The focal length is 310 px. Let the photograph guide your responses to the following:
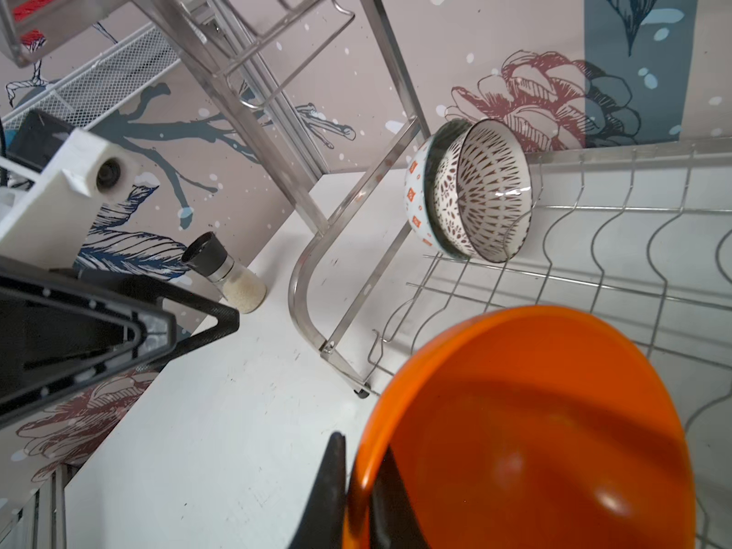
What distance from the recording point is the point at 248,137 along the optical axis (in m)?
0.196

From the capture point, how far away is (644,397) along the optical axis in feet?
0.354

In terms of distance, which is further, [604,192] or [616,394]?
[604,192]

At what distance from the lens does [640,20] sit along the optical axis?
1.013 ft

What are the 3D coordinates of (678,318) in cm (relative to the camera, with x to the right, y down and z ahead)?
(23.4, 3.1, 23.8)

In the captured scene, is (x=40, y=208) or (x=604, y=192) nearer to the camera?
(x=40, y=208)

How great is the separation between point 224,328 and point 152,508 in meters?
0.309

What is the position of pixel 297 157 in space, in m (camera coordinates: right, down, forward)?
(-0.167, -0.266, 0.738)

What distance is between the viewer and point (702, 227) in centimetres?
26.8

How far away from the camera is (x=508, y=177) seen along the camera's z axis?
304 millimetres

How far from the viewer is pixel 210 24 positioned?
0.552m

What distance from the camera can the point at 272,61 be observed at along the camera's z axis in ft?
1.991

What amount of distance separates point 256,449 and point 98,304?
0.280m

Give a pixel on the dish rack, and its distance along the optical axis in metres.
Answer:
(609, 266), 0.286 metres

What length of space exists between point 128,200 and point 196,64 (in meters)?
0.483

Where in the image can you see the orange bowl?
(538, 428)

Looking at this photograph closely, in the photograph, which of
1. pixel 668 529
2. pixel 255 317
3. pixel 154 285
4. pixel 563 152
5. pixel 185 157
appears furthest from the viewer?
pixel 185 157

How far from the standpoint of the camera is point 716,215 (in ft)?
0.882
